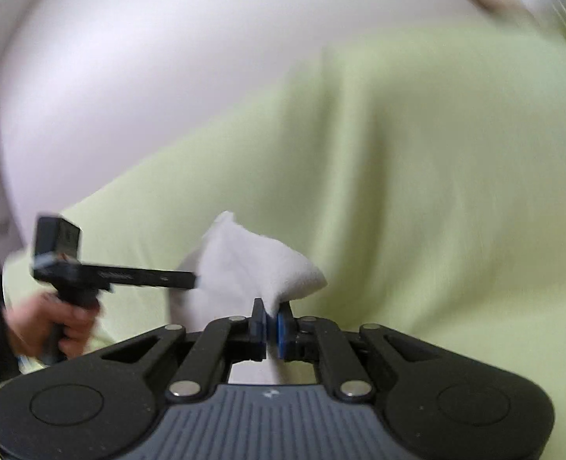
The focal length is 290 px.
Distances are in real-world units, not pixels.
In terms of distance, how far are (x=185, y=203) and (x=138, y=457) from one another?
1.440 feet

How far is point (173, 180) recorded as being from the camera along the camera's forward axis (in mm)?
452

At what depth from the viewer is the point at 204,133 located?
1.378 ft

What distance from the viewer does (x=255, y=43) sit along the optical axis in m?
0.619

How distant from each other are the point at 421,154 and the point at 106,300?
745 mm

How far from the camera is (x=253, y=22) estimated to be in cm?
60.2

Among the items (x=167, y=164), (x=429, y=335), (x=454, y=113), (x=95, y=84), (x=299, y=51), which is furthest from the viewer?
(x=95, y=84)

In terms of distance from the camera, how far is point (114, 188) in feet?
1.830

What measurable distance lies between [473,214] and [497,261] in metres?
0.073

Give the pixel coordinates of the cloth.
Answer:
(253, 262)

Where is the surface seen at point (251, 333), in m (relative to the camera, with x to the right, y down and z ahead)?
(-0.010, 0.034, 0.093)

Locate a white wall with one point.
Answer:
(140, 81)

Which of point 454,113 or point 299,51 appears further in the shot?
point 299,51

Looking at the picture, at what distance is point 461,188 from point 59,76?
1423mm

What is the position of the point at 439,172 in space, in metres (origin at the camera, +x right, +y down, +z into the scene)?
(0.167, -0.063, 0.276)

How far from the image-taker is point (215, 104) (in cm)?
69.8

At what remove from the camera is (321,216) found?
359 millimetres

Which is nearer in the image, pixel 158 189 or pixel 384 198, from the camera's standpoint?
pixel 384 198

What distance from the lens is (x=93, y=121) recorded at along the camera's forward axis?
842 mm
